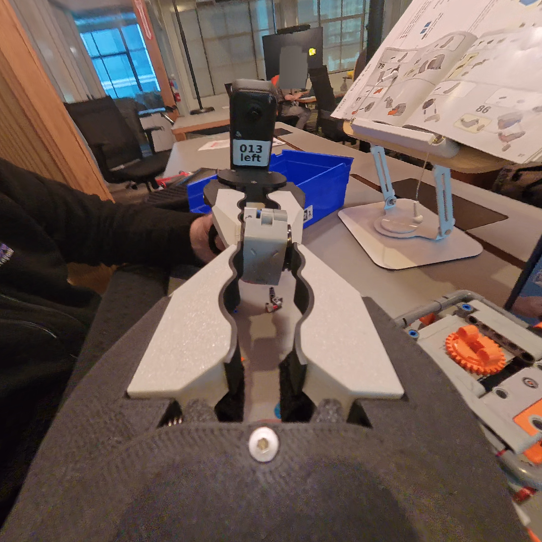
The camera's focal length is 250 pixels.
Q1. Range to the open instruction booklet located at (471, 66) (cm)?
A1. 30 centimetres

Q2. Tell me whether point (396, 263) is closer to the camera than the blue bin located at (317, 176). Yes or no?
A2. Yes

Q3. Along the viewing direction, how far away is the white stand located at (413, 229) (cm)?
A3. 45 centimetres

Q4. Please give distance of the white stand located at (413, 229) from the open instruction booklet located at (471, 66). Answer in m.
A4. 0.23 metres

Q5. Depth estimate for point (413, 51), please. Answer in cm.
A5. 41 centimetres

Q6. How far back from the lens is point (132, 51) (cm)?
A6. 484 centimetres

